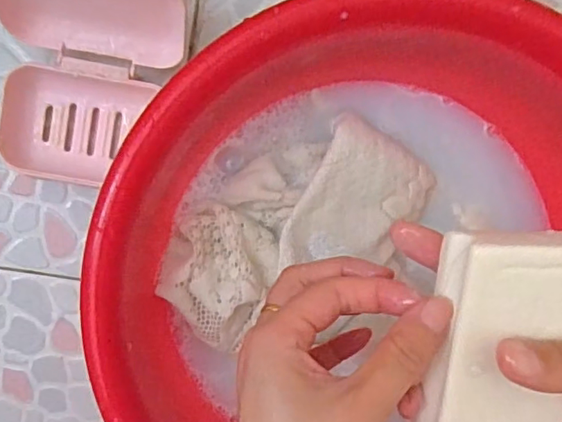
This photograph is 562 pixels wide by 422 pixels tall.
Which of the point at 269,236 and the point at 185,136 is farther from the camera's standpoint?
the point at 269,236

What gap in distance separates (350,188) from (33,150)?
249 mm

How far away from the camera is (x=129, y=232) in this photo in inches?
12.07

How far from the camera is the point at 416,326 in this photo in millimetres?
224

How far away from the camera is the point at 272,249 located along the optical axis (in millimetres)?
384

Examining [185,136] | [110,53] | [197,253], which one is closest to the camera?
[185,136]

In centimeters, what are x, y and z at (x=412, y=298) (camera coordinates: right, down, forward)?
(5.9, 4.0, 24.1)

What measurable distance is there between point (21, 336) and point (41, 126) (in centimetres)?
17.6

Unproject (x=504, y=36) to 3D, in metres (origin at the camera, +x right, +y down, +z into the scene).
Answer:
(0.127, -0.100, 0.318)

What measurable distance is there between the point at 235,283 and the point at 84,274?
111mm

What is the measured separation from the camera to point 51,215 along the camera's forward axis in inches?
16.52

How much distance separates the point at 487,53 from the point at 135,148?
219 millimetres

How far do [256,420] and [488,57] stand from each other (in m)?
0.258

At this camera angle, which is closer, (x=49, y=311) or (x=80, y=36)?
(x=80, y=36)

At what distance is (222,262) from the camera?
0.373 metres

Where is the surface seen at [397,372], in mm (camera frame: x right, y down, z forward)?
(47, 66, 214)

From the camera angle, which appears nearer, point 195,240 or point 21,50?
point 195,240

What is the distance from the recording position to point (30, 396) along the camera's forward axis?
0.423m

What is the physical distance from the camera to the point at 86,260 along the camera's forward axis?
0.293 m

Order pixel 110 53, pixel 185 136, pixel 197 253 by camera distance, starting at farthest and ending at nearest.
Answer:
pixel 110 53, pixel 197 253, pixel 185 136

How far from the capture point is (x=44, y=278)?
0.421 m

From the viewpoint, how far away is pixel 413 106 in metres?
0.394
